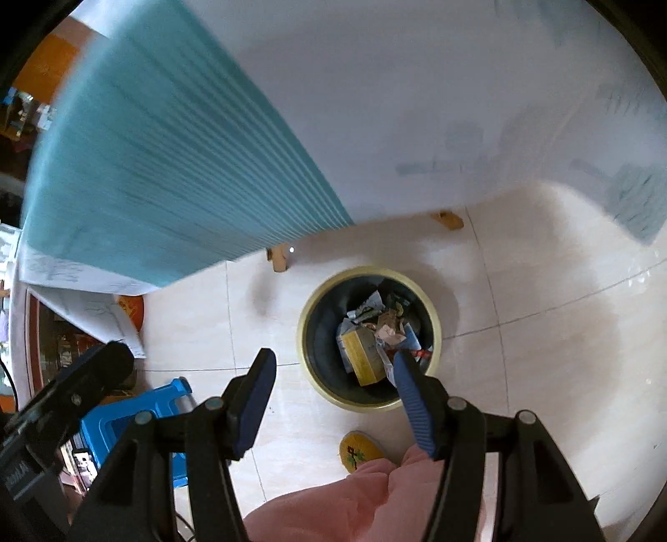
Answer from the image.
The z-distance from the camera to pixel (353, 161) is 104 mm.
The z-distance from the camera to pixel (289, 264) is 749 mm.
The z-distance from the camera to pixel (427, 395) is 84 mm.
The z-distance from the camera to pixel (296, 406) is 676 mm.
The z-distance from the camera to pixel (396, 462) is 558 mm.
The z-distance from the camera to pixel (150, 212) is 110 mm.
